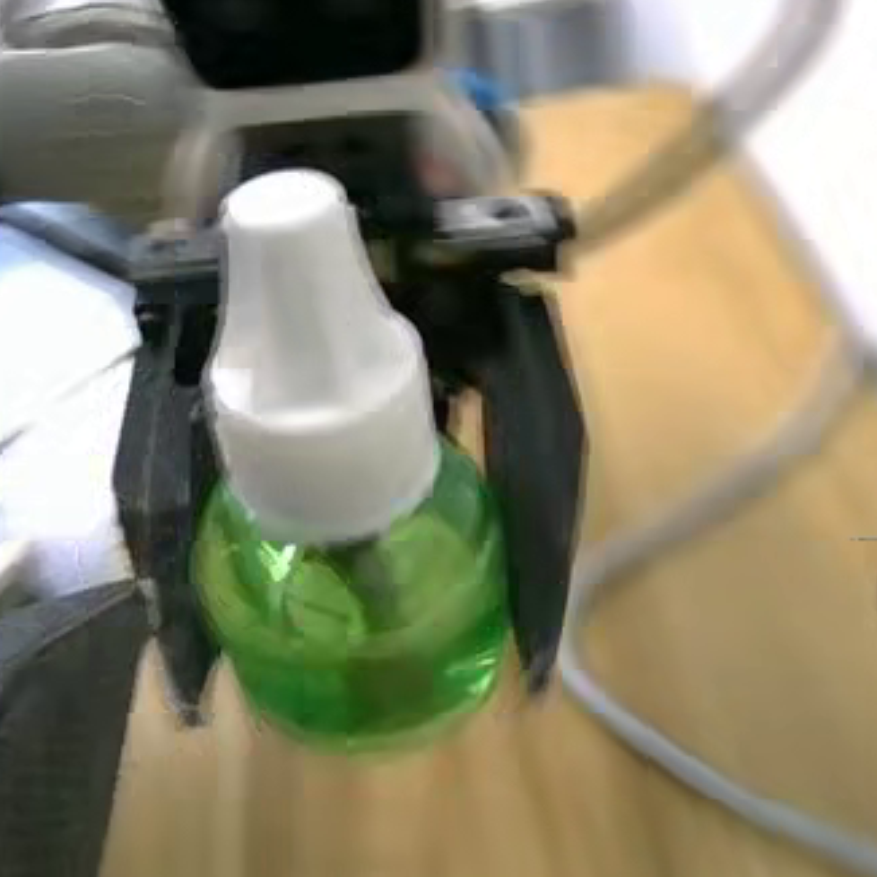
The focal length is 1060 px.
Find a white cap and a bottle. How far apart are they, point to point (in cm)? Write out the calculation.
White cap: at (316, 375), depth: about 11.1 cm
Bottle: at (353, 539), depth: about 12.5 cm
Gap in the image plane: about 1.8 cm
Depth gap = 12.5 - 11.1 = 1.4 cm
Distance = sqrt(gap in the image plane^2 + depth gap^2) = sqrt(1.8^2 + 1.4^2) = 2.3 cm
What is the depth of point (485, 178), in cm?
20.8
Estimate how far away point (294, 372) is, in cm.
11.1
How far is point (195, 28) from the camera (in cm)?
15.9
